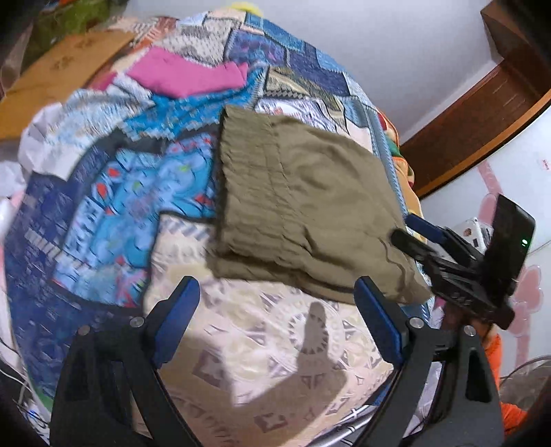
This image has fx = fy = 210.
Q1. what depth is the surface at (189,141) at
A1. 21.8 centimetres

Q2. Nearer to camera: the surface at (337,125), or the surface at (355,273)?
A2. the surface at (355,273)

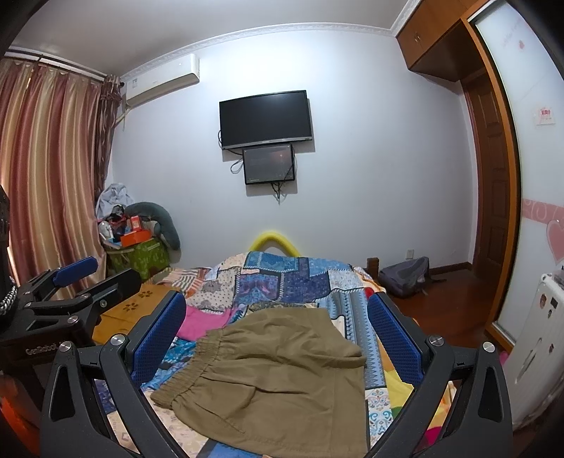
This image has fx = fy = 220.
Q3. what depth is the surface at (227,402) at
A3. 27.6 centimetres

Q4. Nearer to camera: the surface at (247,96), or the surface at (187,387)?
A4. the surface at (187,387)

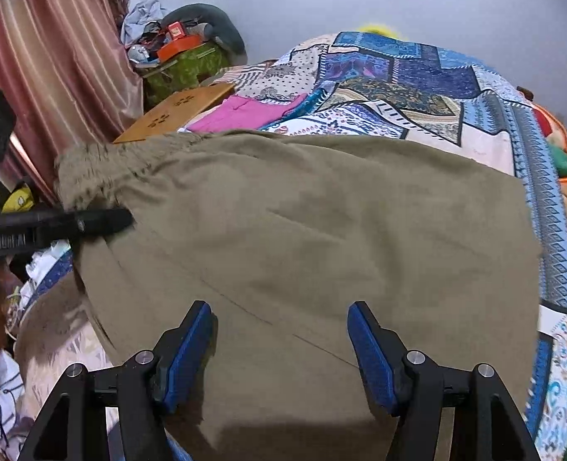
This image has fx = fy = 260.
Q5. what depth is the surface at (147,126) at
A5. 71.3 centimetres

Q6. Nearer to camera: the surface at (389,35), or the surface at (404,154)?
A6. the surface at (404,154)

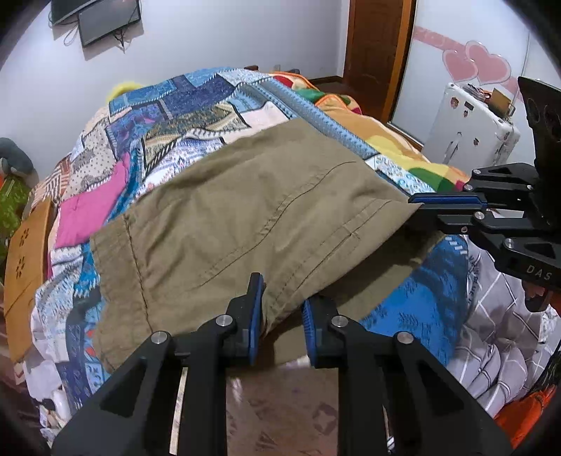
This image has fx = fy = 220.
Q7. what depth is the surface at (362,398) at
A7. 3.9 centimetres

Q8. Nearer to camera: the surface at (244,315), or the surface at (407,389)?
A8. the surface at (407,389)

